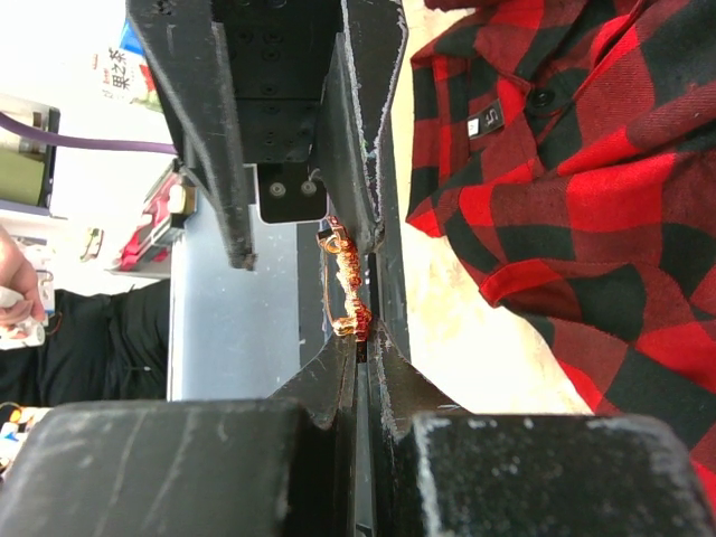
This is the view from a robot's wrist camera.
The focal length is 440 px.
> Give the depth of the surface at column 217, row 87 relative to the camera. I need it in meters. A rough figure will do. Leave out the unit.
0.11
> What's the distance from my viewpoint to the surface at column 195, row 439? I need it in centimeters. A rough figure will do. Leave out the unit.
3
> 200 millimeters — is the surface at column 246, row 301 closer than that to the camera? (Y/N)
N
